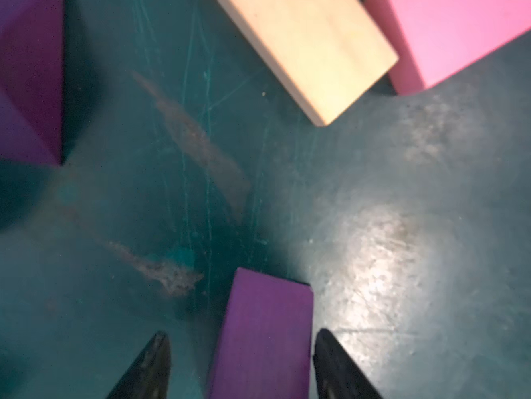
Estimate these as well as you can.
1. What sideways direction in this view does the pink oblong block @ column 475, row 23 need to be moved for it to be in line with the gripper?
left
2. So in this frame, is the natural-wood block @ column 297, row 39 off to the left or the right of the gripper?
right
